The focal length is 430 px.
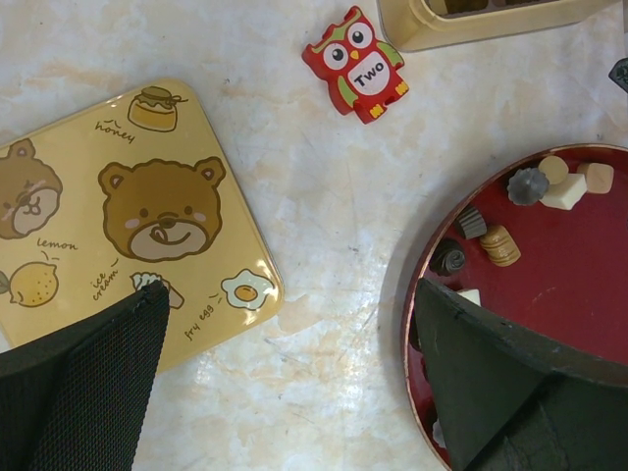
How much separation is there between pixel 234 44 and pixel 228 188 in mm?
102

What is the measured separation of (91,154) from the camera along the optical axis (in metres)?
0.268

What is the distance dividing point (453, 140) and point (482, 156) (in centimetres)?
2.8

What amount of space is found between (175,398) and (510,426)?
0.912ft

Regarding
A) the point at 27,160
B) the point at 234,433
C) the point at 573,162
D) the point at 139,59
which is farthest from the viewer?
the point at 573,162

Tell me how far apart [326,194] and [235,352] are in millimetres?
137

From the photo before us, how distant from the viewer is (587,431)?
0.211ft

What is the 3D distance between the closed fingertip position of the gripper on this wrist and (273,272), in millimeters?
158

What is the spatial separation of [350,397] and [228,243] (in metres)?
0.159

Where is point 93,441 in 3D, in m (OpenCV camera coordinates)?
(-0.048, 0.045, 0.090)

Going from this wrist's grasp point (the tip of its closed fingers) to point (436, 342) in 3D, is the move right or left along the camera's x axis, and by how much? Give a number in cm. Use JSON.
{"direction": "right", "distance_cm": 4.4}

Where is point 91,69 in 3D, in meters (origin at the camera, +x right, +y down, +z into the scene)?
(-0.149, -0.112, 0.275)

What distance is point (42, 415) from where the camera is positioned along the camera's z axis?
0.071 m

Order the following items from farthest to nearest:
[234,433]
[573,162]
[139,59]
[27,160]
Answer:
1. [573,162]
2. [234,433]
3. [139,59]
4. [27,160]

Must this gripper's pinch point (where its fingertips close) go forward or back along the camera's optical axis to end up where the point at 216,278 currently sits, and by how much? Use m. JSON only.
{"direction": "forward", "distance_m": 0.146}

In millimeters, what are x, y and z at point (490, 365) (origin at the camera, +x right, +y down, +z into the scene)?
(38, 28, 95)

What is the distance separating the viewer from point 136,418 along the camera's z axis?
0.115 meters

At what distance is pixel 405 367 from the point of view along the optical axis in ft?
1.074

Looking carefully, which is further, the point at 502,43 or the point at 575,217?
the point at 575,217

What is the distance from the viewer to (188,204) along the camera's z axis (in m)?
0.285

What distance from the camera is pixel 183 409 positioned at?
0.311m

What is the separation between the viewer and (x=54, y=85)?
0.271m

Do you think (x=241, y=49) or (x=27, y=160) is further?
(x=241, y=49)

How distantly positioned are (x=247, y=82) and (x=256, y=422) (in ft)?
0.834

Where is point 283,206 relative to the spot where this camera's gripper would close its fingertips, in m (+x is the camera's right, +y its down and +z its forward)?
(-0.015, -0.041, 0.164)

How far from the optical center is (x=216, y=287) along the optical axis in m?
0.296
